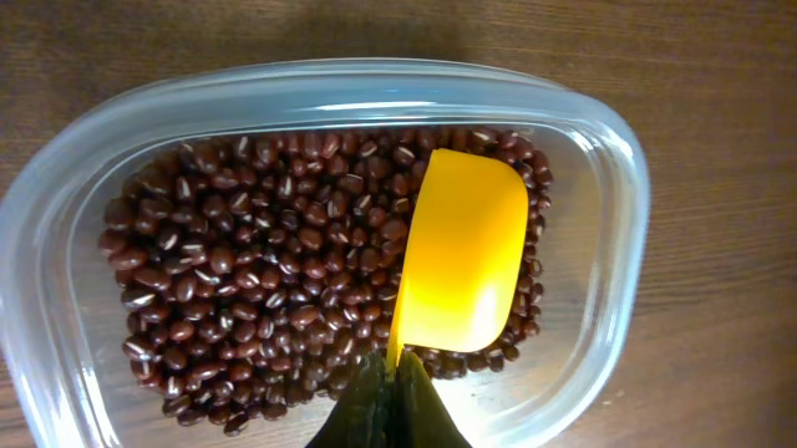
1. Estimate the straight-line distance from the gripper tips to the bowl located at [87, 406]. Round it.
7cm
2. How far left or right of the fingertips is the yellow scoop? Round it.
right: 2cm
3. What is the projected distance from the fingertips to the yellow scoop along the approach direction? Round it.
2cm
